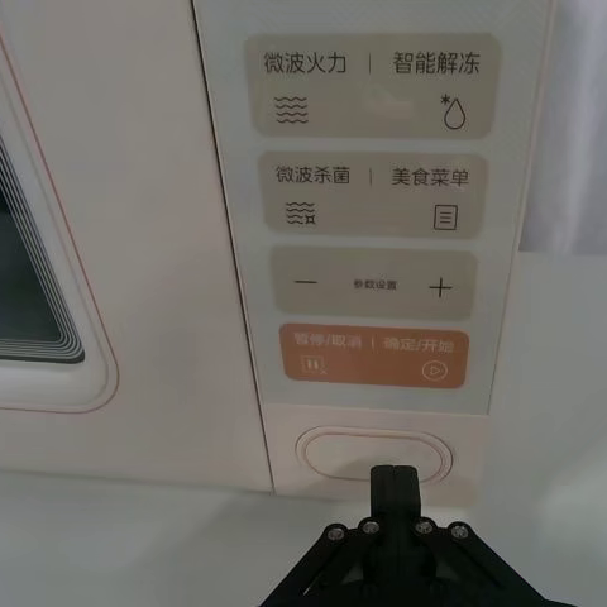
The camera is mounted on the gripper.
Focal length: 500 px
the orange button longest visible dimension = 59 millimeters
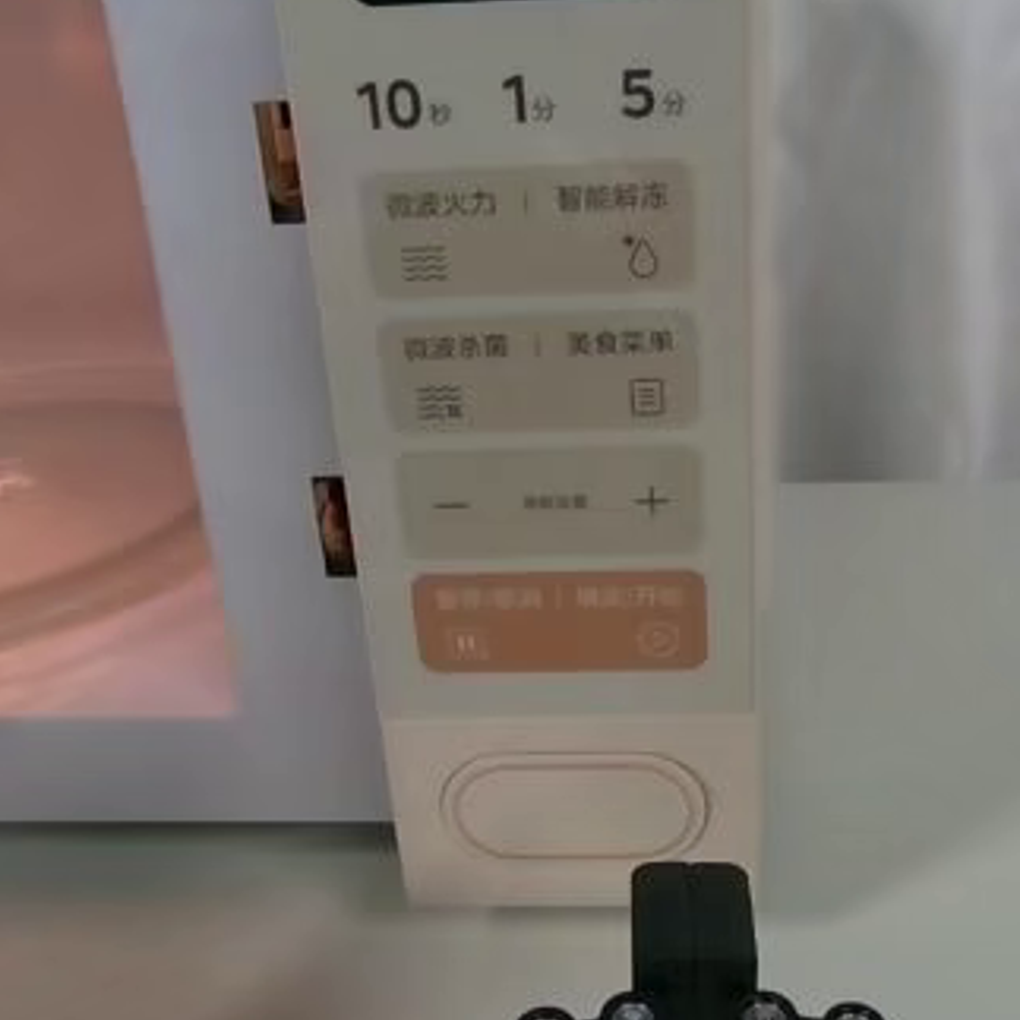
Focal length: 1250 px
the oval button longest visible dimension = 57 millimeters
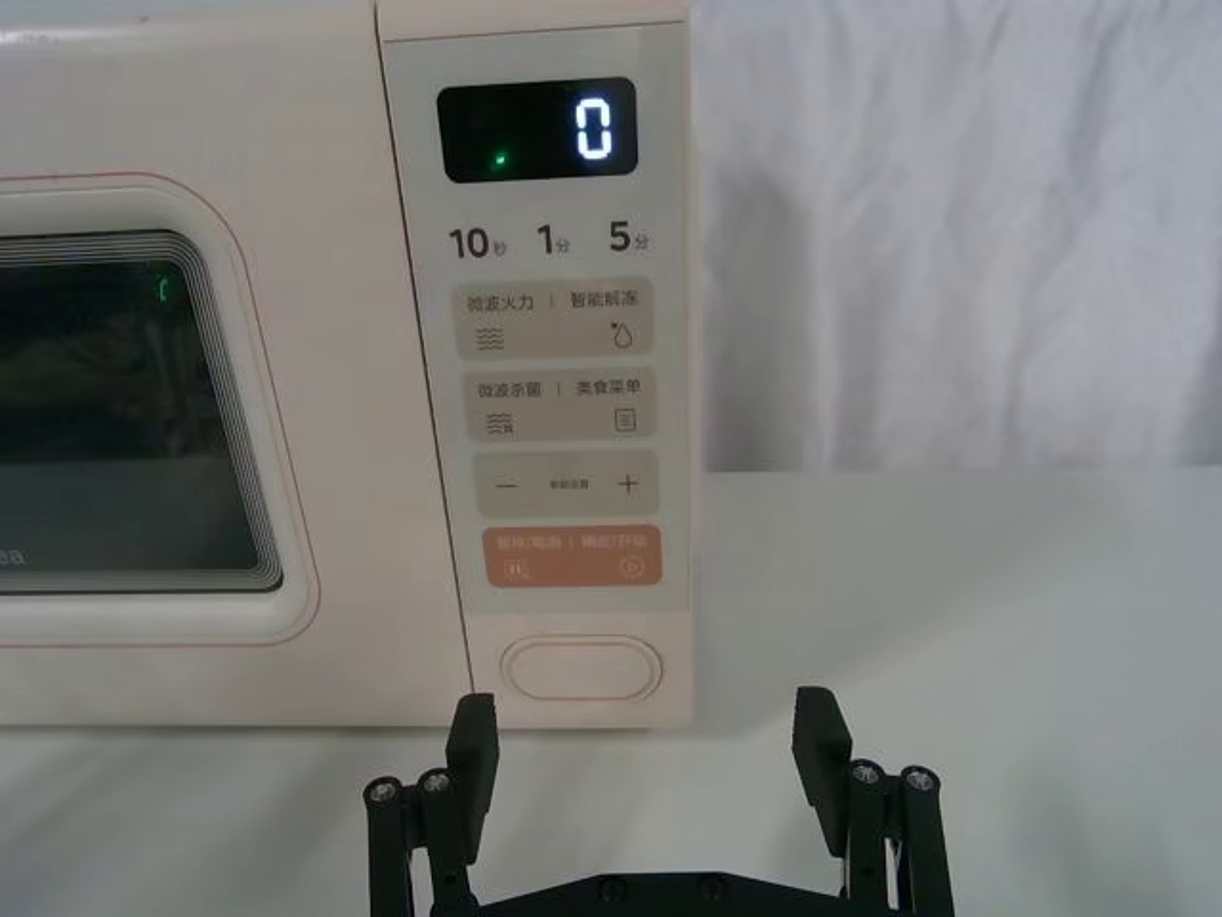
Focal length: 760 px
the display longest visible dimension = 52 millimeters
